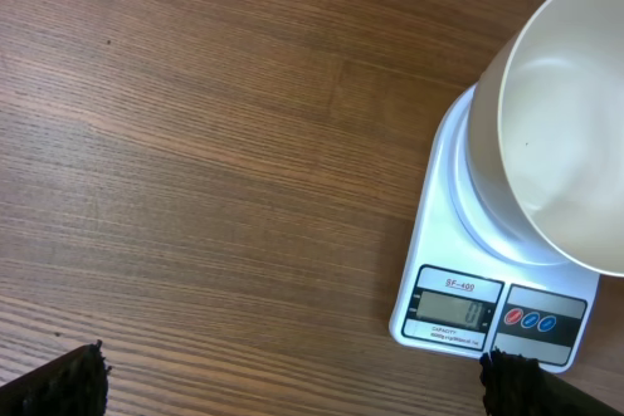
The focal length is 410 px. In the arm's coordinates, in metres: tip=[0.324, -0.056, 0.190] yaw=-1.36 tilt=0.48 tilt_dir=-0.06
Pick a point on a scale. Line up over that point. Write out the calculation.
Scale: pixel (496, 294)
Going straight down, the gripper lands at: (267, 273)
Error right in the picture: about 0.168 m
Error up in the picture: about -0.014 m
Picture right, in the arm's axes = (cos(yaw), sin(yaw)) = (cos(-1.36), sin(-1.36)) = (0.209, -0.978)
Picture up, in the arm's axes = (-sin(yaw), cos(yaw)) = (0.978, 0.209)
Move = error right * picture right + error up * picture up = 0.168 * (0.209, -0.978) + (-0.014) * (0.978, 0.209) = (0.021, -0.167) m
New position = tip + move = (0.324, -0.056) + (0.021, -0.167) = (0.345, -0.223) m
Length of the move = sqrt(0.021^2 + (-0.167)^2) = 0.168 m
Lined up before the move (within 0.02 m)? 0.168 >= 0.02, so no
